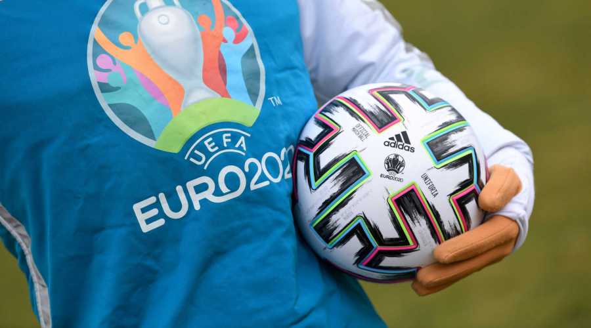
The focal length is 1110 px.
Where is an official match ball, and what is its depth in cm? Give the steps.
Pixel: (387, 180)
Edge pixels: (329, 260), (442, 101)
Apparent span = sqrt((442 - 329)^2 + (260 - 101)^2) = 195 px
Real span: about 21.6 cm
Distance from the camera = focal length * real span / apparent span = 1110 * 21.6 / 195 = 123.0 cm
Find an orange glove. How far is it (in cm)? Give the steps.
Pixel: (476, 239)
Edge pixels: (423, 295), (519, 180)
Apparent span = sqrt((519 - 423)^2 + (295 - 180)^2) = 150 px
Real span: about 17.1 cm
Distance from the camera = focal length * real span / apparent span = 1110 * 17.1 / 150 = 126.5 cm
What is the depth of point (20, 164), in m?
1.088
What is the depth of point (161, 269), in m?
1.137
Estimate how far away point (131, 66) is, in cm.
112.1
